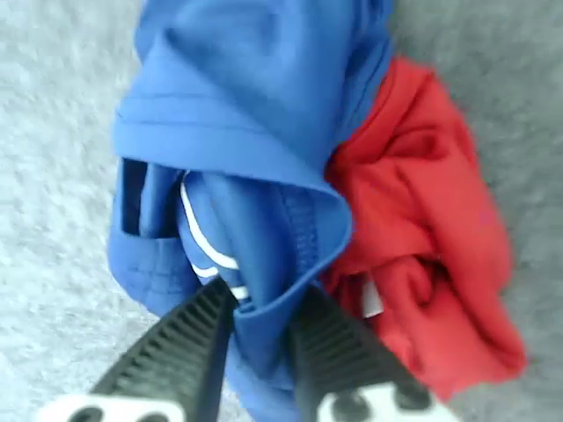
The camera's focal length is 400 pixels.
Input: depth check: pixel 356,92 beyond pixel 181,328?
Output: Yes
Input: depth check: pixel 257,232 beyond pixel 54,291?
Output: No
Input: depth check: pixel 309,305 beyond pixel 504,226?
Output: No
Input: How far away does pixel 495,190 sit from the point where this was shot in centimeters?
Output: 18.5 cm
